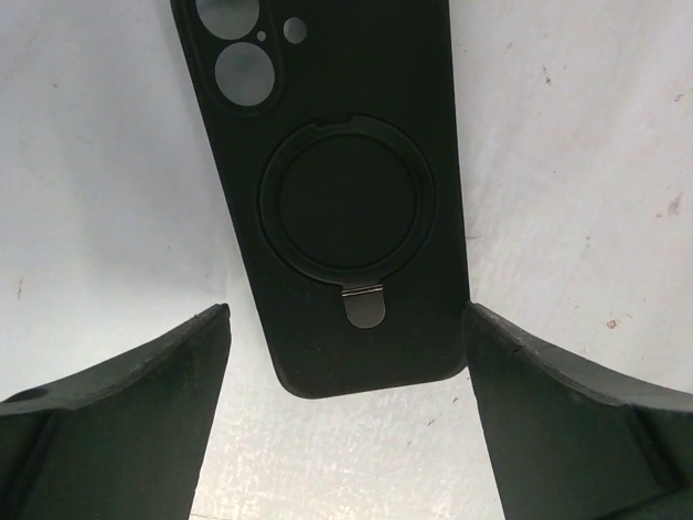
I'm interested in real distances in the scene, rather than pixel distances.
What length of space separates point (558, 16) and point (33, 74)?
16.2 cm

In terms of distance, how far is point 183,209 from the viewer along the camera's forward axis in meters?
0.15

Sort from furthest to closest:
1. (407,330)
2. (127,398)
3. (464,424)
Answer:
(464,424), (407,330), (127,398)

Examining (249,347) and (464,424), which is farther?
(464,424)

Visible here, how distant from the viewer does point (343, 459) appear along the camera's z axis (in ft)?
0.63

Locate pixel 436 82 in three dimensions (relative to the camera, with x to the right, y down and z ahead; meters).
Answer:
(0.027, -0.053, 0.128)

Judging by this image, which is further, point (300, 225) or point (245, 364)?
point (245, 364)

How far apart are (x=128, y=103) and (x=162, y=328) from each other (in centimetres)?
8.1

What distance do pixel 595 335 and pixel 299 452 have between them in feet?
0.45

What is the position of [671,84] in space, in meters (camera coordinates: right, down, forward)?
(0.108, -0.058, 0.140)

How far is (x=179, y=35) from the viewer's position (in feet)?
0.39

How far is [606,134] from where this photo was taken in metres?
0.14

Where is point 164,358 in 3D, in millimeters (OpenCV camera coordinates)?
(-41, 22, 97)

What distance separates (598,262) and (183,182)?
15.6cm

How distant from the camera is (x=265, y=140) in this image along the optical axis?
0.13 m

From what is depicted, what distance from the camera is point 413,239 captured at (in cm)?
14.5

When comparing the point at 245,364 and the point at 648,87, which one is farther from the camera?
the point at 245,364

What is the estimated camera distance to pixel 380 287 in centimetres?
15.0

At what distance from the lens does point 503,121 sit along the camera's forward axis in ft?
0.47

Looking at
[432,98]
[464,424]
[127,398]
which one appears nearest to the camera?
[127,398]

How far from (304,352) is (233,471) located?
7.7cm

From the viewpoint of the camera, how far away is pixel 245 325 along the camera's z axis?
165 mm

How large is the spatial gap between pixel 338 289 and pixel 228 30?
0.09m
